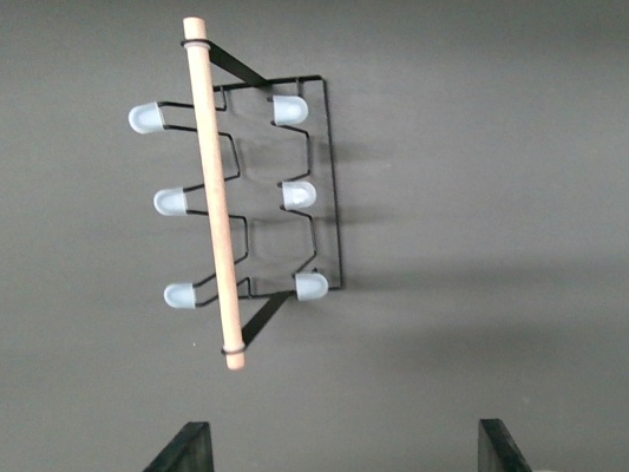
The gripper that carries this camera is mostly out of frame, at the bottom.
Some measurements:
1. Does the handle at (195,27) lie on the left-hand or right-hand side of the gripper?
I'm going with left.
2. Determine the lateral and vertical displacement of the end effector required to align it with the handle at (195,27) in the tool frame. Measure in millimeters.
Shift 110 mm left and 216 mm up.
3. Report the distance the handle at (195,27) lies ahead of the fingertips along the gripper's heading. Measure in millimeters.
About 157 mm, forward only.
